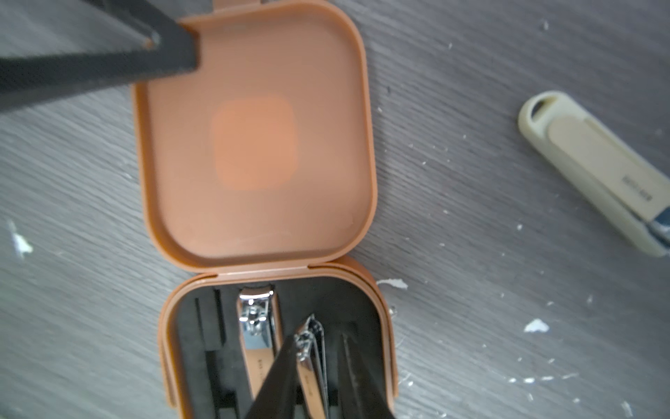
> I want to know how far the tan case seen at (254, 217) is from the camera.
4.5 in
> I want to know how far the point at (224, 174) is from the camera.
4.4 in
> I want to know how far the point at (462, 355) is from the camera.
4.8 in
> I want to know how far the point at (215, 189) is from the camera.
4.5 in
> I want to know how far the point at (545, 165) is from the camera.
4.2 in
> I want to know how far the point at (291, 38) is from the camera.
4.1 in
